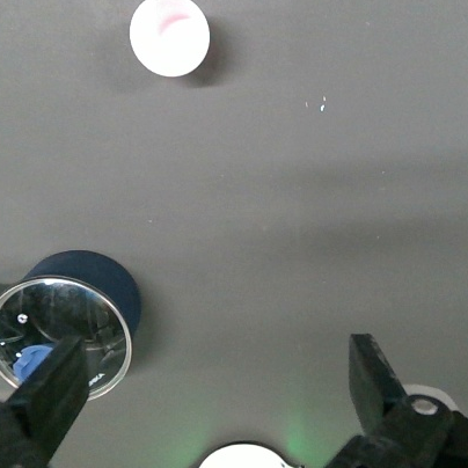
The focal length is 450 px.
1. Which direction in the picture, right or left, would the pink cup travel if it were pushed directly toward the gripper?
right
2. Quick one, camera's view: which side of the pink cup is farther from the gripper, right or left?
left
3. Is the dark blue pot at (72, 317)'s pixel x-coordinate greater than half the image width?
no
